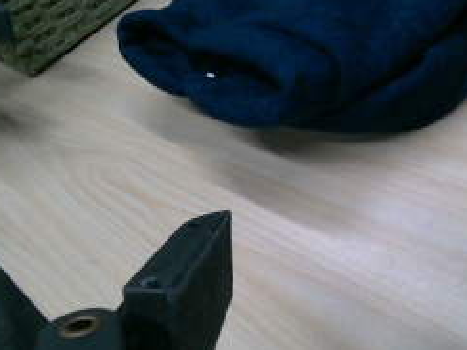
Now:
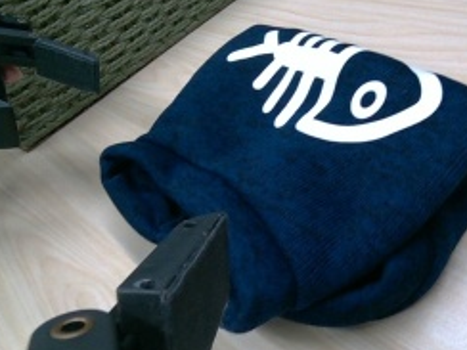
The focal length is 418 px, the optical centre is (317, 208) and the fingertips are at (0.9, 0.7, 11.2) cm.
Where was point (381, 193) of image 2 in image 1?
out of view
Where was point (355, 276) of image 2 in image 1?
[396, 61]
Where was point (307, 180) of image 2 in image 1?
out of view
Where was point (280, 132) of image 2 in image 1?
out of view
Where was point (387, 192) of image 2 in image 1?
out of view
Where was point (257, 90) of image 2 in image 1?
out of view
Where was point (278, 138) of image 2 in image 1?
out of view
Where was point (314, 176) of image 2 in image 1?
out of view
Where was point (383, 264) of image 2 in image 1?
[424, 51]
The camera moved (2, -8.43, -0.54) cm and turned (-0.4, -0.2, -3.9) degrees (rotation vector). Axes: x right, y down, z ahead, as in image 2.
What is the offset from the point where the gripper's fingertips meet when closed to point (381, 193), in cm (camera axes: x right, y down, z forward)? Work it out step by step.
Same point in image 1: out of view, so can't triangulate
Depth by eye ≈ 17.9 cm
Right of the camera = (x − centre x) × depth ÷ focal length = (381 − 317) × 17.9 ÷ 418 = 2.7 cm
Down from the camera = (y − centre y) × depth ÷ focal length = (193 − 208) × 17.9 ÷ 418 = -0.6 cm
From the fingertips = (right, down, depth) − fingertips = (2.7, -0.6, 17.9) − (0.9, 0.7, 11.2) = (1.8, -1.3, 6.7) cm
Would closing now pinch that exact spot? no
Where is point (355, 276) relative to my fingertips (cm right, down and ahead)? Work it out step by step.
Same point in image 1: (396, 61)
Lens distortion: small
With the camera's turn undone = (396, 61) rotated by (0.4, 0.2, 3.9) degrees = (408, 63)
Disparity in y = 63 − 276 = -213 px
Pixels from centre = 63 − 208 = -145 px
Depth = (focal length × move down − pixels from centre × move ahead) ÷ disparity = (418 × (-8.43) − (-145) × (-0.54)) ÷ (-213) = (-3523.74 − 78.3) ÷ (-213) = -3602.04 ÷ (-213) = 16.9 cm
Right of the camera = (x − centre x) × depth ÷ focal length = (355 − 317) × 16.9 ÷ 418 = 1.5 cm
Down from the camera = (y − centre y) × depth ÷ focal length = (276 − 208) × 16.9 ÷ 418 = 2.7 cm
From the fingertips = (right, down, depth) − fingertips = (1.5, 2.7, 16.9) − (0.9, 0.7, 11.2) = (0.6, 2.0, 5.7) cm
Would closing now pinch that exact spot? no
